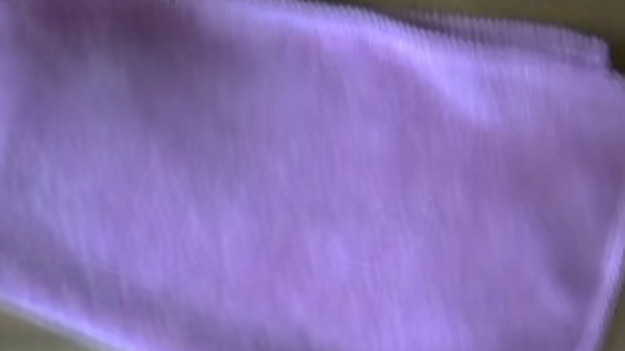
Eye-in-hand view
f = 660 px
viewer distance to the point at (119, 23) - 11.0 in
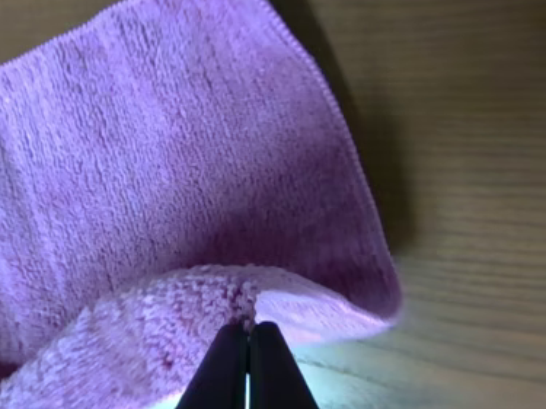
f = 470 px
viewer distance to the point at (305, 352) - 8.5 in
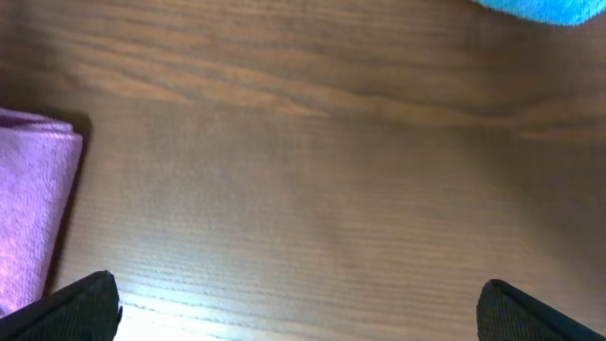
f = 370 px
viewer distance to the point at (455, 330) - 10.4 in
